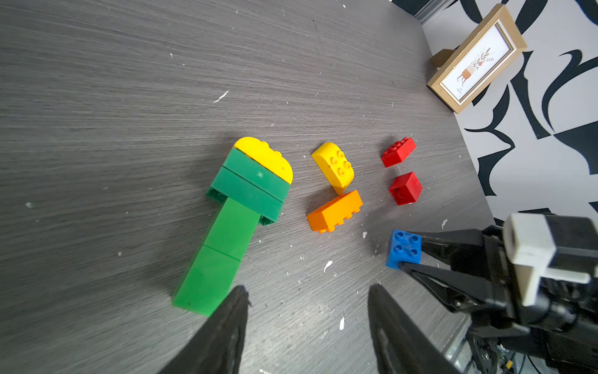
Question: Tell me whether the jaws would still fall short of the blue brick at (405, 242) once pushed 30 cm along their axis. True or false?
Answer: false

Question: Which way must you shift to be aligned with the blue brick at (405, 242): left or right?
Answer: right

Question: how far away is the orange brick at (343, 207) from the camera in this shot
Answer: around 23.8 cm

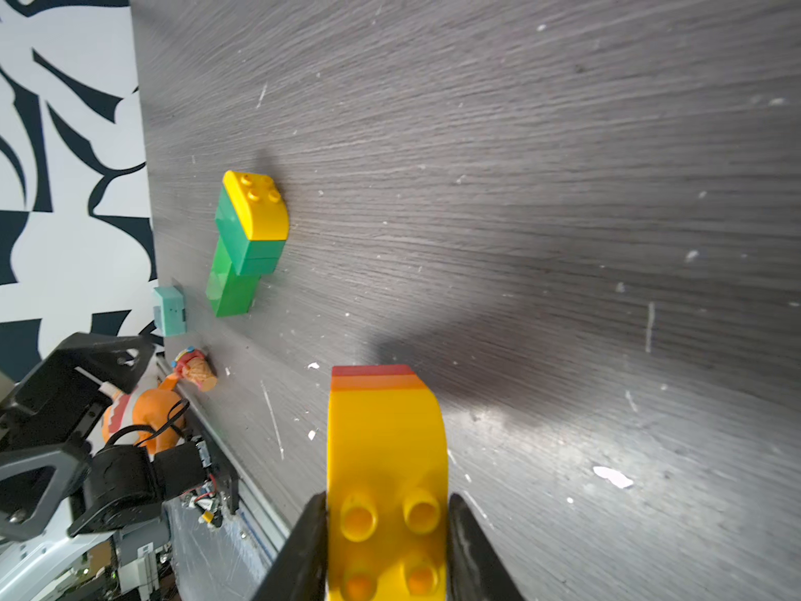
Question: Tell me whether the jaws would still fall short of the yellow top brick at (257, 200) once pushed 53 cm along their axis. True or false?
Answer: false

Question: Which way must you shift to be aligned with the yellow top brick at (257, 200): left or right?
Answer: left

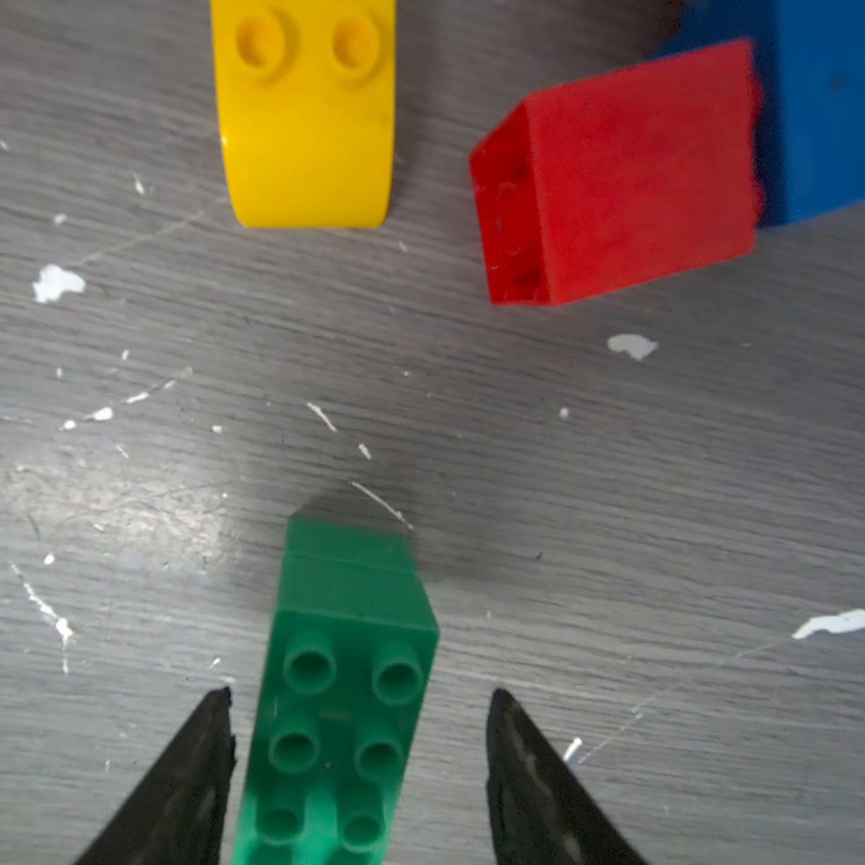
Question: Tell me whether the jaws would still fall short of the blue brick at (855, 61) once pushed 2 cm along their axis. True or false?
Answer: true

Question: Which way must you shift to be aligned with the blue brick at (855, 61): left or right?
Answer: right

